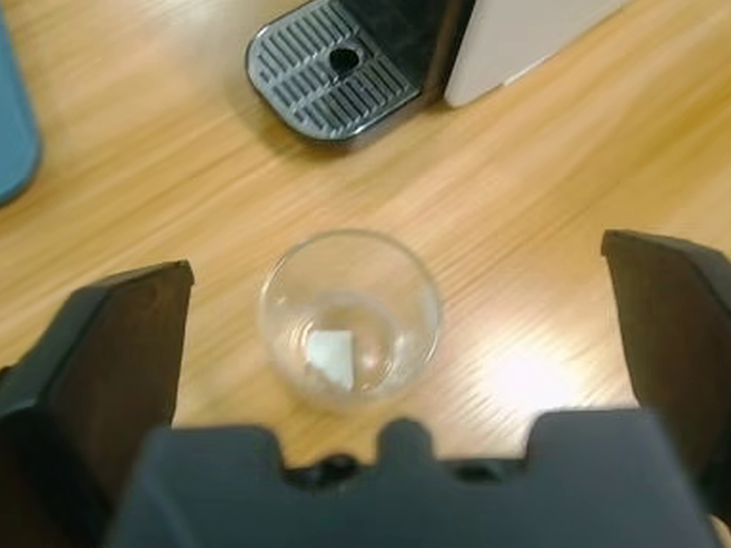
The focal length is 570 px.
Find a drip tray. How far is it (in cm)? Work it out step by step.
Pixel: (319, 67)
Opposite edges: (274, 21), (372, 125)
Size in pixels = √((372 − 274)² + (125 − 21)²) = 143 px
Actual size ≈ 8.3 cm
Distance = focal length × actual size / size in pixels = 570 × 8.3 / 143 = 33.1 cm
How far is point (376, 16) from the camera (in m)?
0.309
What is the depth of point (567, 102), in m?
0.362
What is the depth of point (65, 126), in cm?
31.1
